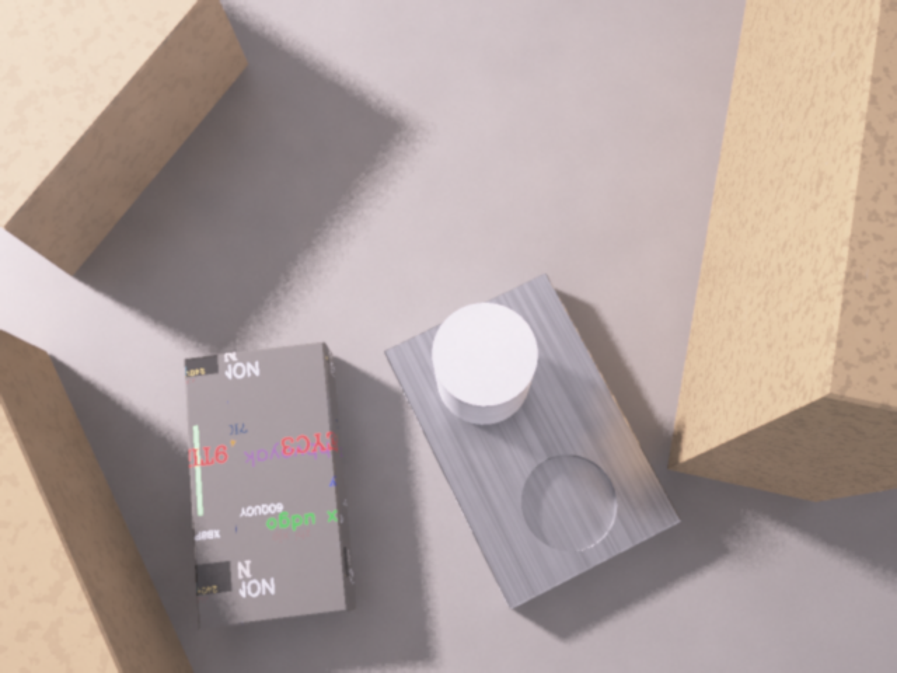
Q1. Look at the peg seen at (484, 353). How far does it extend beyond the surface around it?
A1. 0.037 meters

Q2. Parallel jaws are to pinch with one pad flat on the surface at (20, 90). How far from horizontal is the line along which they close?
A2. 90°

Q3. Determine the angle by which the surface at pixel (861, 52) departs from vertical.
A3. 0°

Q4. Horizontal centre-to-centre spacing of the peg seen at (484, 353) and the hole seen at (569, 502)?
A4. 0.047 meters

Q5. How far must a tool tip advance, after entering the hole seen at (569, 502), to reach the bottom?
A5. 0.004 meters

